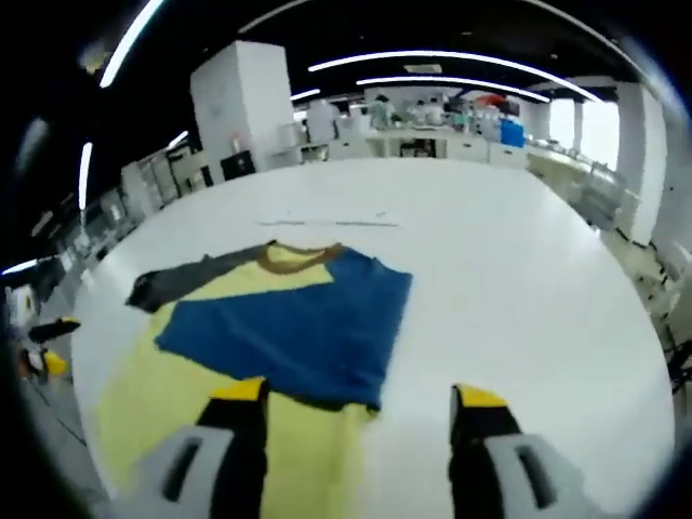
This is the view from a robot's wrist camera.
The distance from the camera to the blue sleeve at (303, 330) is 206 mm.
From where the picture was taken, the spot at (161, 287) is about 312 mm away.
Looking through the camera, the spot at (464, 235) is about 293 mm away.
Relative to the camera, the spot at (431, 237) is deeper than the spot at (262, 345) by 104 mm.
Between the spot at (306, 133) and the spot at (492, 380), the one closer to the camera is the spot at (492, 380).
